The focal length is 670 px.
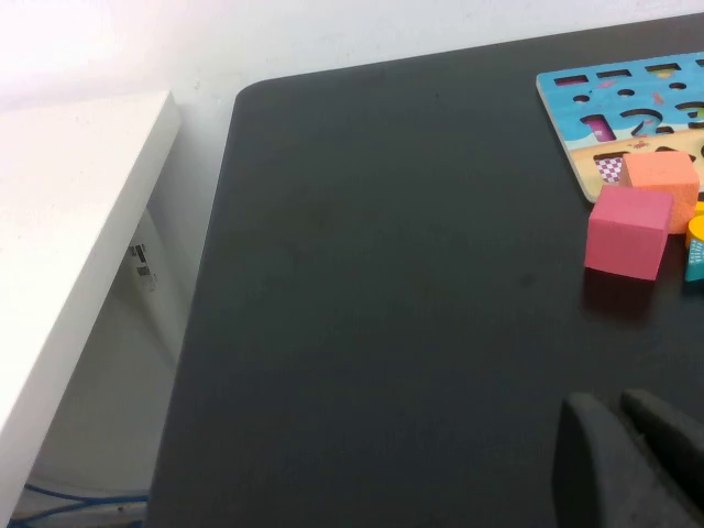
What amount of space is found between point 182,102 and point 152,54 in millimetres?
46

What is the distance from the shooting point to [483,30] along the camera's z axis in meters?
0.555

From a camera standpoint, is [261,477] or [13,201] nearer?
[261,477]

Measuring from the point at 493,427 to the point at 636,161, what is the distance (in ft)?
0.576

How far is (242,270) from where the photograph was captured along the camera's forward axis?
38.0 centimetres

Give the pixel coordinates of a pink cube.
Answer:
(627,230)

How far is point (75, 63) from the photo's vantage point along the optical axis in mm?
572

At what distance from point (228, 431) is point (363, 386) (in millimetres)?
63

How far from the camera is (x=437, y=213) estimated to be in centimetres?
39.7

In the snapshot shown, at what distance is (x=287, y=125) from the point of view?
0.506 meters

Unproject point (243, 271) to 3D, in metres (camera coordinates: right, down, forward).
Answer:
(-0.063, 0.001, 0.379)

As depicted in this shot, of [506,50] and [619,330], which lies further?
[506,50]

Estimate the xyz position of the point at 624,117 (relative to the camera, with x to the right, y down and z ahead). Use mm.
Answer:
(175, -100, 439)

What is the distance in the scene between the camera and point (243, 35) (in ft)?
1.829

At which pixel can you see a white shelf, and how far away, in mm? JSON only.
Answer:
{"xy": [66, 220], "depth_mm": 439}

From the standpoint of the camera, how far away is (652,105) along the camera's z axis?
44.3 centimetres

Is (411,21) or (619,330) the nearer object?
(619,330)

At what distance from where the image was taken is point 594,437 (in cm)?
9.5

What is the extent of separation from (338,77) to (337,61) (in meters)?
0.021
